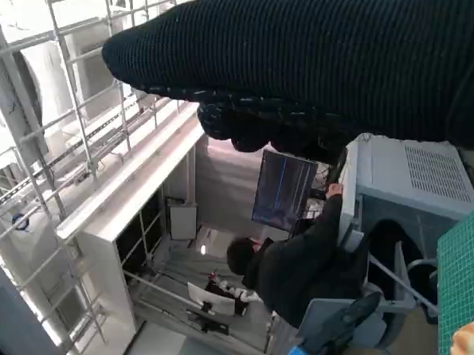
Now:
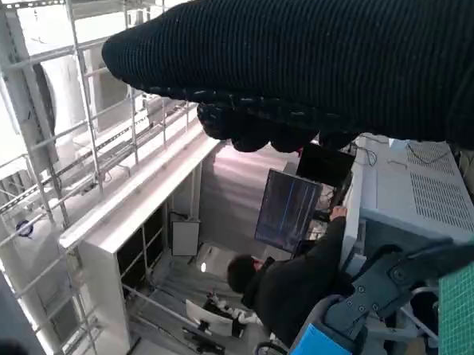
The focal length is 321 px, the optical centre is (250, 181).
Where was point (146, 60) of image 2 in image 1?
on the gripper
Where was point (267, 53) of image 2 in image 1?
moved
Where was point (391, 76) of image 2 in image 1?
on the gripper
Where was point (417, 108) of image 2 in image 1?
on the gripper
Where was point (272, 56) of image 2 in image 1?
moved
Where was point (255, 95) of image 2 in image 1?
on the gripper
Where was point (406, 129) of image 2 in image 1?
on the gripper
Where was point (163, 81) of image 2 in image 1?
on the gripper
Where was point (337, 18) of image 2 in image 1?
on the gripper
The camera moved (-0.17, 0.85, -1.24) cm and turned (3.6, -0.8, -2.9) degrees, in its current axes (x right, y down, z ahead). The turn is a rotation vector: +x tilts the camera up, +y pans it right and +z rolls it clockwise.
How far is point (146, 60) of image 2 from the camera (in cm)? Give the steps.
In image 1: it moves with the camera, so can't triangulate
Depth ≈ 7.8 cm
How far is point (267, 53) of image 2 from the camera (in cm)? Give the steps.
In image 1: it moved, so can't triangulate
Depth ≈ 6.7 cm
